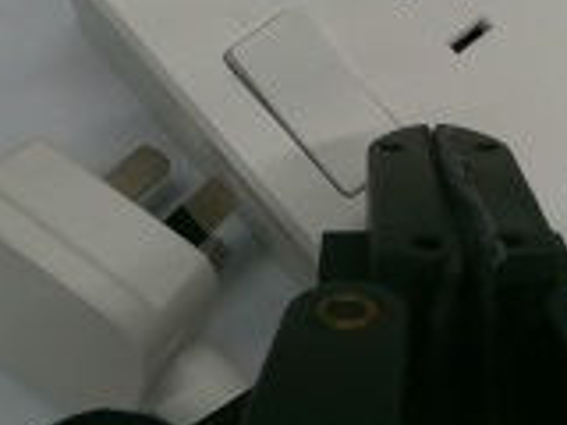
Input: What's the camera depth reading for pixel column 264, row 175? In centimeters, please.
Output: The depth is 11.2 cm.
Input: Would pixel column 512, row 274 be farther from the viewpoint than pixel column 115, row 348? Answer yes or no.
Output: No.
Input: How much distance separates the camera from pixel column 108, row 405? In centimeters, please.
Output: 11.4 cm from the camera.
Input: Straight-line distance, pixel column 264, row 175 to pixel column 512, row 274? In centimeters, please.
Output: 4.7 cm
